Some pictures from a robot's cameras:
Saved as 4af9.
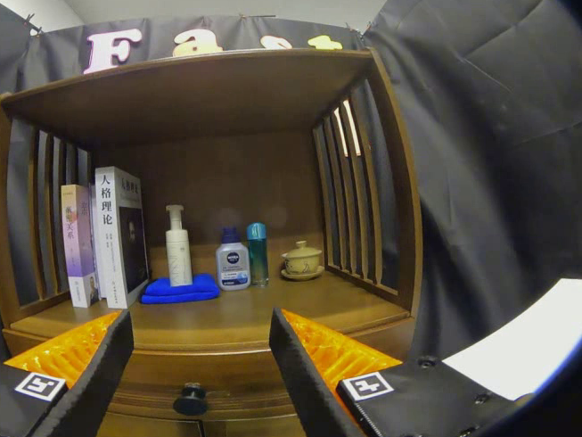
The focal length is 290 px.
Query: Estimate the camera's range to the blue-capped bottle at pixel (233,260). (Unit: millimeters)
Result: About 532 mm
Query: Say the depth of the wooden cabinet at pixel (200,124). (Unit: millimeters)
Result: About 533 mm
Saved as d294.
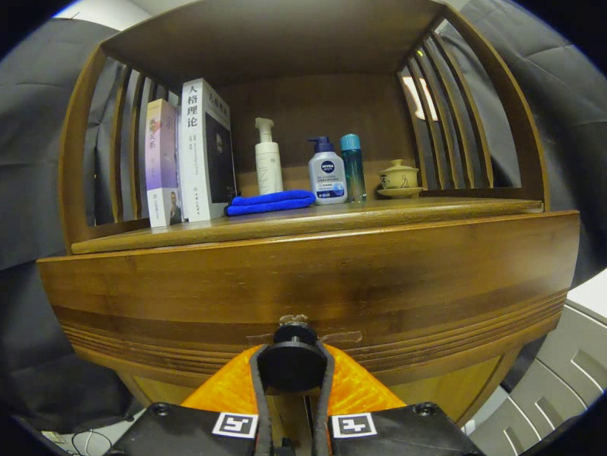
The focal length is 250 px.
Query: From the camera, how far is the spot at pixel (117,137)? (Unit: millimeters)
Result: About 295 mm
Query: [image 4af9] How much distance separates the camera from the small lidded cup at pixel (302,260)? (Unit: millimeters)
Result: About 571 mm
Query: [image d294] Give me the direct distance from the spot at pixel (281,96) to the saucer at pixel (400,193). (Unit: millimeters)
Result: About 368 mm
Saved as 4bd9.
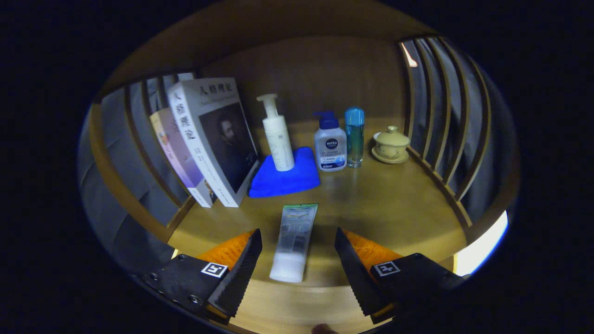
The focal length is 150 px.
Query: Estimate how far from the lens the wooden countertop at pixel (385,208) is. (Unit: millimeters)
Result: About 209 mm
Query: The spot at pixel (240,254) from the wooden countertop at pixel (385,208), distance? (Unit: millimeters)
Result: About 214 mm
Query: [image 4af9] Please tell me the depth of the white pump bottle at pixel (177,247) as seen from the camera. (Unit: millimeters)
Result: About 513 mm
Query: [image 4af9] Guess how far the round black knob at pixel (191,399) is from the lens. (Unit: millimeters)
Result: About 264 mm
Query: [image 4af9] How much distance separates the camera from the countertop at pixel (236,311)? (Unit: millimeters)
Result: About 416 mm
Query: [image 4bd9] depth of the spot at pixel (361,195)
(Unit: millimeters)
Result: About 244 mm
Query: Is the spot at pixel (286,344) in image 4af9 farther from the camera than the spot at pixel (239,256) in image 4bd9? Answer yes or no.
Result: Yes
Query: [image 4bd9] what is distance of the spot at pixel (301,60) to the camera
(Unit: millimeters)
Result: About 250 mm
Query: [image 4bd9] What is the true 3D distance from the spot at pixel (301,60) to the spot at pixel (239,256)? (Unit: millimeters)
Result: About 398 mm
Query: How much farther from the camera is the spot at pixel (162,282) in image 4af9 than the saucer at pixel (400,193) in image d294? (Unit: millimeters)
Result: 69 mm
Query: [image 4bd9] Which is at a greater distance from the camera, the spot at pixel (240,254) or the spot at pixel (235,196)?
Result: The spot at pixel (235,196)
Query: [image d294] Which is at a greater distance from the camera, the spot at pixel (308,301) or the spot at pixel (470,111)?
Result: The spot at pixel (470,111)
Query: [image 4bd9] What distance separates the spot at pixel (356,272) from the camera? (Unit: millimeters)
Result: About 75 mm
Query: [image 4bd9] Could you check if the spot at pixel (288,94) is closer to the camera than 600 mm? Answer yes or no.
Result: Yes
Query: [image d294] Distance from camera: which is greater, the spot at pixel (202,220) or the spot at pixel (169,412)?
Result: The spot at pixel (202,220)
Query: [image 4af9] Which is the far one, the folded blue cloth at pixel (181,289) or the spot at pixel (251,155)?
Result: The spot at pixel (251,155)
